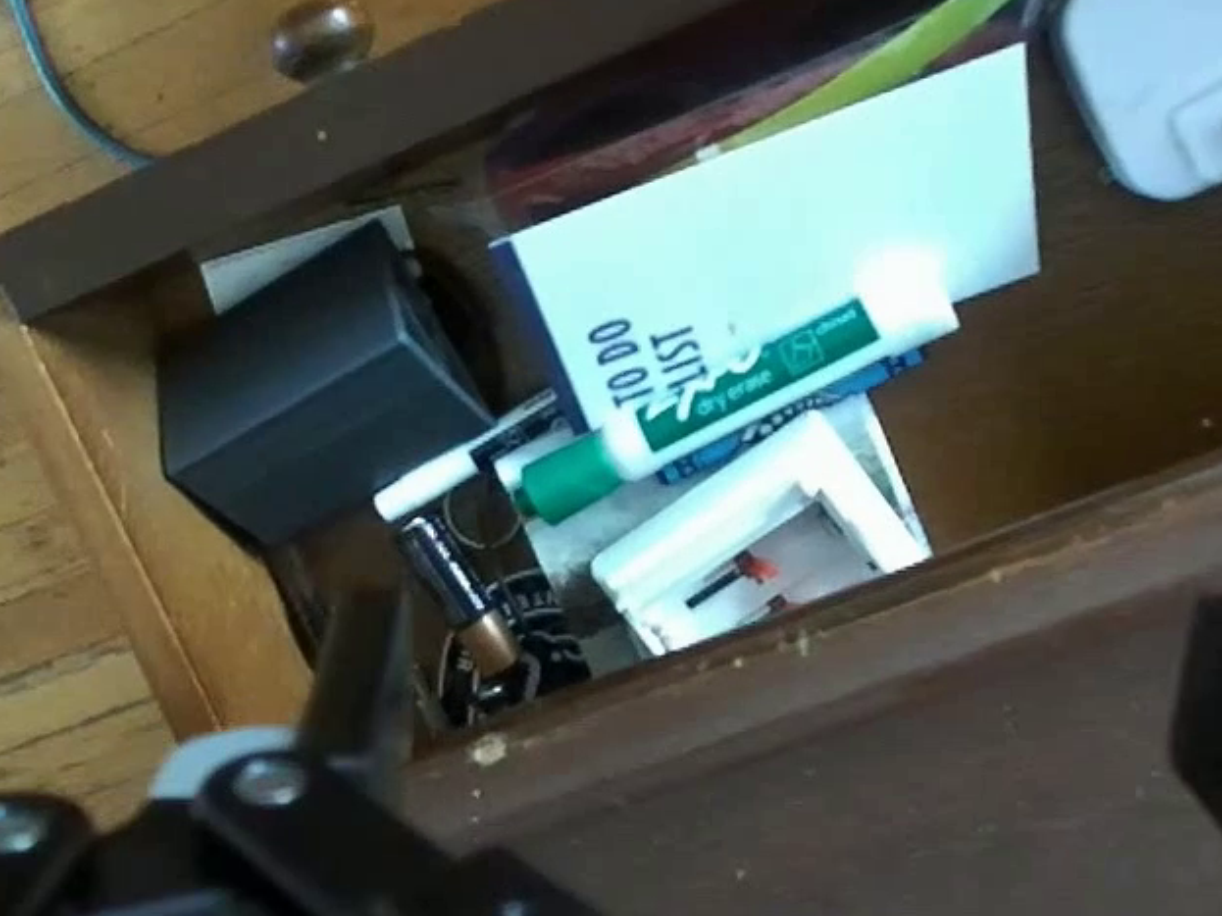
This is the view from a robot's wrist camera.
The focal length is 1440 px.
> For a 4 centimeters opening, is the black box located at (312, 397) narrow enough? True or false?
false
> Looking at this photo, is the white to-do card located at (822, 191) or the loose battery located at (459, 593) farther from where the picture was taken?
That would be the loose battery.
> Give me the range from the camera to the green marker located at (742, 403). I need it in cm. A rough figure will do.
Approximately 36 centimeters.
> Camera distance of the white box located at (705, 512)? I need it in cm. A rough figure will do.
It's 36 centimeters away.
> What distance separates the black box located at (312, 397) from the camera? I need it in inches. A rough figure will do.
Estimated at 14 inches.
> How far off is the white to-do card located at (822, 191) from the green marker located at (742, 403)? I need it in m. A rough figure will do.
Looks like 0.06 meters.
